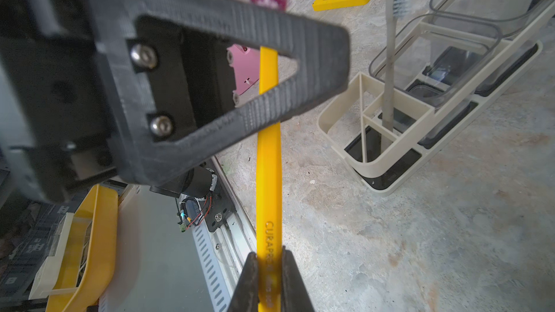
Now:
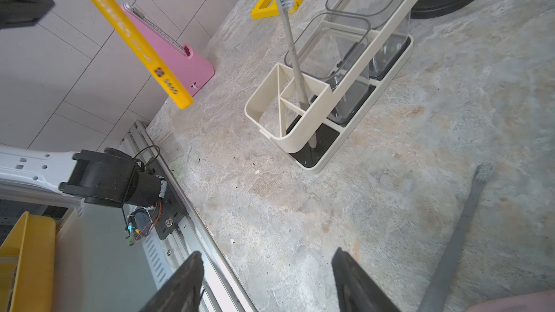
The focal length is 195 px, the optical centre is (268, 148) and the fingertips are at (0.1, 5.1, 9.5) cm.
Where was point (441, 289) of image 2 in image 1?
out of view
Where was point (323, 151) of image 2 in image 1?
[397, 173]
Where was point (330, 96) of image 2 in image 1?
[431, 120]
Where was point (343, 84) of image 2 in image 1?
[448, 105]
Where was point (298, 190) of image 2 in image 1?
[361, 210]
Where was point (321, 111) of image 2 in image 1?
[416, 137]
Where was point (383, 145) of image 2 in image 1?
[480, 177]
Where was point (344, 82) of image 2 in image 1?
[450, 103]
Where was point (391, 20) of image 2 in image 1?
[531, 26]
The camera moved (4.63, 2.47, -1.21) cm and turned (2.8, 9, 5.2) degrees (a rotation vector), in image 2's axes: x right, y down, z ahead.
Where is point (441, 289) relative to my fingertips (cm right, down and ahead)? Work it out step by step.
Same point in image 1: out of view, so can't triangulate
Depth ≈ 18.8 cm
Right of the camera ≈ 16.8 cm
Down from the camera ≈ 12.7 cm
Offset = (right, down, depth) - fingertips = (16.8, 12.7, 18.8) - (0.1, 5.1, 9.5) = (16.7, 7.6, 9.3) cm
Would closing now pinch that exact spot? no
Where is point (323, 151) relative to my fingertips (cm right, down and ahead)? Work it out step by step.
Same point in image 1: (397, 173)
Lens distortion: small
Without the rotation = (397, 173) rotated by (-2.8, -9, -5.2) degrees = (359, 171)
Shift in x = 359 - 323 = 36 px
Pixels from centre = 359 - 268 = 91 px
Depth = (focal length * move right - pixels from centre * move ahead) / shift = (195 * 4.63 - 91 * (-1.21)) / 36 = (902.85 - (-110.11)) / 36 = 1012.96 / 36 = 28.1 cm
Right of the camera = (x - centre x) * depth / focal length = (323 - 268) * 28.1 / 195 = 7.9 cm
Down from the camera = (y - centre y) * depth / focal length = (151 - 148) * 28.1 / 195 = 0.4 cm
Offset = (right, down, depth) - fingertips = (7.9, 0.4, 28.1) - (0.1, 5.1, 9.5) = (7.8, -4.7, 18.6) cm
Would closing now pinch that exact spot? no
